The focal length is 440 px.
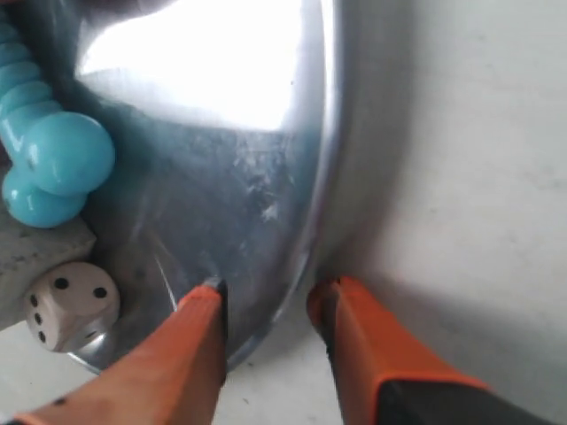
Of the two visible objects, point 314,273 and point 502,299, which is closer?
point 502,299

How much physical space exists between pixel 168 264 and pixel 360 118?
92 millimetres

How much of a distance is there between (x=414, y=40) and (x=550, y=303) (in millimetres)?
66

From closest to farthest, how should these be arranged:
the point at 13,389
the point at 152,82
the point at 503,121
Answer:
the point at 503,121
the point at 152,82
the point at 13,389

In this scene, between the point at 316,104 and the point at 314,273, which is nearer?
the point at 316,104

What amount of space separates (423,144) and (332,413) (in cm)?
9.5

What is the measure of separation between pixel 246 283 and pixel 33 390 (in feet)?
0.899

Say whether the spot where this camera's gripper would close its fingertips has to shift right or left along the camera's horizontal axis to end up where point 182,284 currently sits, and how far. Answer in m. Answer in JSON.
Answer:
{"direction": "left", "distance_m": 0.036}

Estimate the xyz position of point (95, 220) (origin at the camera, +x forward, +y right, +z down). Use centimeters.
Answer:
(18.3, -7.8, 1.1)

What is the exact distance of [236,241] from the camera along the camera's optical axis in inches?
5.45

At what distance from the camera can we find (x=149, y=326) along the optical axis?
17.5 cm

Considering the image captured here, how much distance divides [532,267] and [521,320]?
1.4 centimetres

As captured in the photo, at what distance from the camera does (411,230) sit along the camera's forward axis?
11.1 centimetres

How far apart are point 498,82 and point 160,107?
0.330ft

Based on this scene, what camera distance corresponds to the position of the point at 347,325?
0.099 m

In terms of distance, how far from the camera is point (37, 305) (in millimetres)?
170

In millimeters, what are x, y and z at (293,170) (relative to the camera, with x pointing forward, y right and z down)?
(118, 3, -6)

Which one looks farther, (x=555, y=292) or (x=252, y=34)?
(x=252, y=34)

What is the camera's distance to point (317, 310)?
12.2 cm

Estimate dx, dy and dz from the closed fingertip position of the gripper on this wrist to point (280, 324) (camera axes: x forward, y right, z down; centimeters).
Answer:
(2.8, 0.0, 1.2)

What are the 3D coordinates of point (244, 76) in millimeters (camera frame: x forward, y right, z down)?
(121, -10, -33)

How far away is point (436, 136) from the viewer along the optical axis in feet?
0.332

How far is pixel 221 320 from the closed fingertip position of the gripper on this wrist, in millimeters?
21

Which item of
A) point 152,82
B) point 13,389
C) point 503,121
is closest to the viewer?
point 503,121

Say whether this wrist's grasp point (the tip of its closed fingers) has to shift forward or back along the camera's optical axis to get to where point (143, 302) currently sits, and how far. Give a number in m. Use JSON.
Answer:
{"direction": "forward", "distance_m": 0.055}

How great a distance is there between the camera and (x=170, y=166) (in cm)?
14.9

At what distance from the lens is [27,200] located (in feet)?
0.516
